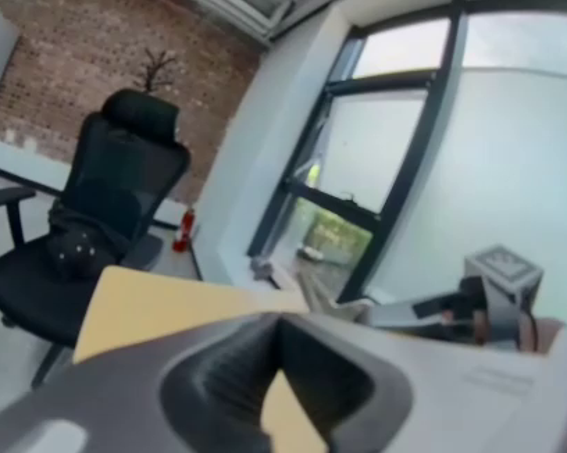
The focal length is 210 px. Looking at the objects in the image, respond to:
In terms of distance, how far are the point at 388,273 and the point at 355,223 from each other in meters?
0.299

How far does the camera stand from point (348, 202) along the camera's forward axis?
44.60 inches

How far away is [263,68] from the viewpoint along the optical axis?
2031 millimetres

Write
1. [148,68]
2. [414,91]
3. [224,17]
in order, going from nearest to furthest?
[414,91] → [148,68] → [224,17]

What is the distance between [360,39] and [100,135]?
2091 mm

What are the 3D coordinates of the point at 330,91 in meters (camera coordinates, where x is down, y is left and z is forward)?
(-1.041, -0.367, 1.413)

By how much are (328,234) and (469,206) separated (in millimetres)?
853

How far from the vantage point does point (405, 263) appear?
0.882 metres

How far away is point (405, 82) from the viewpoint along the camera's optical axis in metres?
0.941

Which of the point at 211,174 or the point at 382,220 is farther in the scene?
the point at 211,174

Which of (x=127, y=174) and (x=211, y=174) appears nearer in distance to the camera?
(x=127, y=174)

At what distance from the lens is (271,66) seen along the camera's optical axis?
185.4 centimetres

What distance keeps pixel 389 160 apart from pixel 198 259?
1749 mm

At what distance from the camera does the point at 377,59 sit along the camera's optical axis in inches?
50.89

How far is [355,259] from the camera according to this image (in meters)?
1.203

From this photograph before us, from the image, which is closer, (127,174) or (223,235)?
(127,174)

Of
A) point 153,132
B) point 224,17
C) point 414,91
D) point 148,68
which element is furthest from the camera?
point 224,17

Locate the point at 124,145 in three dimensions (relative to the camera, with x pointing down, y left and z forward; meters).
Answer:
(-0.336, 0.674, 0.717)

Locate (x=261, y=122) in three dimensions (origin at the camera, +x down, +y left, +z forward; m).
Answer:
(-0.839, 0.173, 1.572)

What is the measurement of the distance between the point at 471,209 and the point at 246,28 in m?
2.769

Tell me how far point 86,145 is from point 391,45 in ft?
6.791

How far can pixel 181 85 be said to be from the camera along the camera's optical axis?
184.1cm

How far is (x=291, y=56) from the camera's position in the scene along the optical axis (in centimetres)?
153.7
